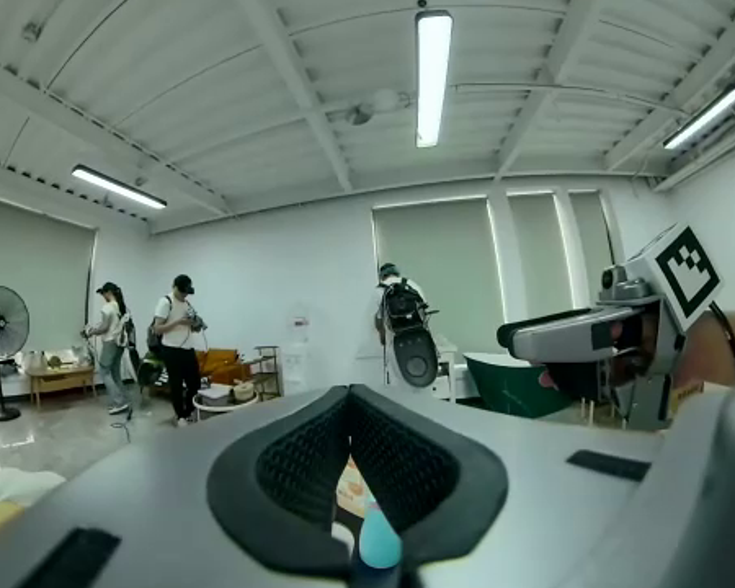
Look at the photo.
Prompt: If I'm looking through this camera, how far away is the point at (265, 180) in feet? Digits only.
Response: 9.3

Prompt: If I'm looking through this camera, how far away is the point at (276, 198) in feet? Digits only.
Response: 10.2

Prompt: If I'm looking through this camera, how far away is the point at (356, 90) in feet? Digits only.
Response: 5.2

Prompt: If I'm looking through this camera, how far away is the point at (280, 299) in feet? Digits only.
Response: 10.5

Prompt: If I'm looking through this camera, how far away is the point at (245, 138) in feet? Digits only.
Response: 6.4

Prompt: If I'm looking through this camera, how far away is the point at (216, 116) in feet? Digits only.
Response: 5.1

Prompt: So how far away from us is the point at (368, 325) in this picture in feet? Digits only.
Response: 10.0

